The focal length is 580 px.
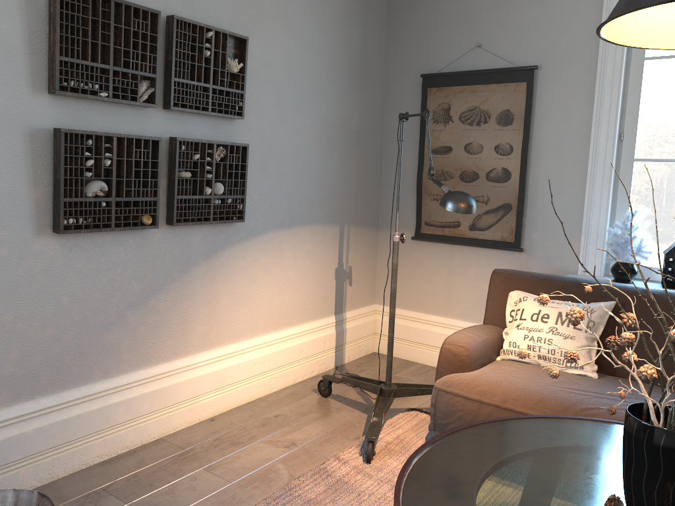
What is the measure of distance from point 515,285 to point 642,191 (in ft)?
3.13

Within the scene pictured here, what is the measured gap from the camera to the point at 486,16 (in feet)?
12.2

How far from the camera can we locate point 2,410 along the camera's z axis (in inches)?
88.8

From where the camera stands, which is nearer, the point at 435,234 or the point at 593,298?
the point at 593,298

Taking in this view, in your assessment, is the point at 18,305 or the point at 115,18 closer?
the point at 18,305

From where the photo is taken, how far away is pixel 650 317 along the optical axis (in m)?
2.74

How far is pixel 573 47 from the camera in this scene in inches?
135

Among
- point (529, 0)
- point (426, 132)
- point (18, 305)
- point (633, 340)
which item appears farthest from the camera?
point (426, 132)

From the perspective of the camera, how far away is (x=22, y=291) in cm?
228

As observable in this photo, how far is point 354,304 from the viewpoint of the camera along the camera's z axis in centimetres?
417

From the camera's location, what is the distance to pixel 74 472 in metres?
2.49

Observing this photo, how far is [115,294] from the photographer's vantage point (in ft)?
8.56

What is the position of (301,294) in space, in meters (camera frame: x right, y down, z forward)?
(-0.23, 0.28, 3.68)

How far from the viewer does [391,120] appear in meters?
4.19

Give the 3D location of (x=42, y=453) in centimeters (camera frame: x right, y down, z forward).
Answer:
(-120, 83, 237)

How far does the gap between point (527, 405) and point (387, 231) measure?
80.9 inches

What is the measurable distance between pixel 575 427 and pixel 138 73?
7.26 ft

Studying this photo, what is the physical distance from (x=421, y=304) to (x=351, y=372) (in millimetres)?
711

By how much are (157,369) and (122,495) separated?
63 cm

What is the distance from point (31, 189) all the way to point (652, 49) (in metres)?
2.16

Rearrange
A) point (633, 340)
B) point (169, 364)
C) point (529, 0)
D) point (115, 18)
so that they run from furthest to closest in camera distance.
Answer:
1. point (529, 0)
2. point (169, 364)
3. point (115, 18)
4. point (633, 340)

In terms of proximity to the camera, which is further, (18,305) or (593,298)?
(593,298)

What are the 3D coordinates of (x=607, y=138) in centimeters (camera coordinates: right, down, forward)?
(154, -64, 334)
